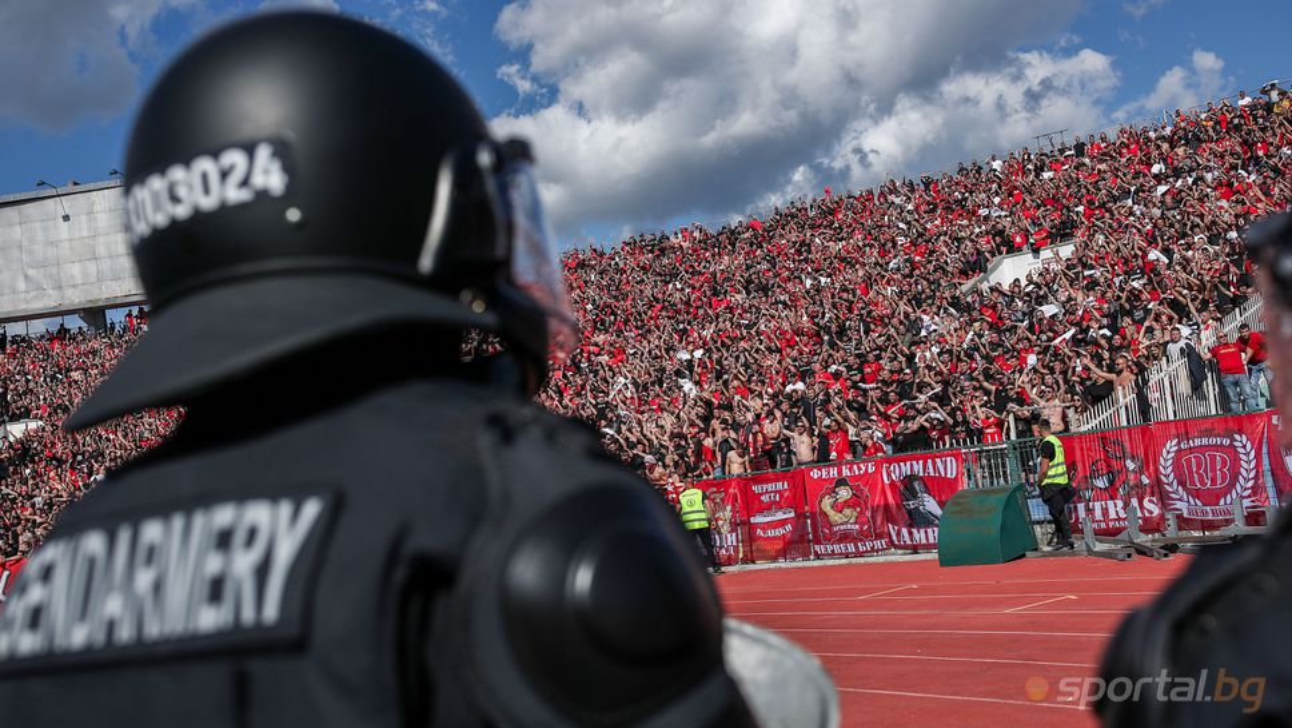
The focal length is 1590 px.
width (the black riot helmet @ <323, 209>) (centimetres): 23.2
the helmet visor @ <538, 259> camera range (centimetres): 117.6
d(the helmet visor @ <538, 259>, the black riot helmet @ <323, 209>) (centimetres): 16.2
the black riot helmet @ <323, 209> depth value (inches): 44.0
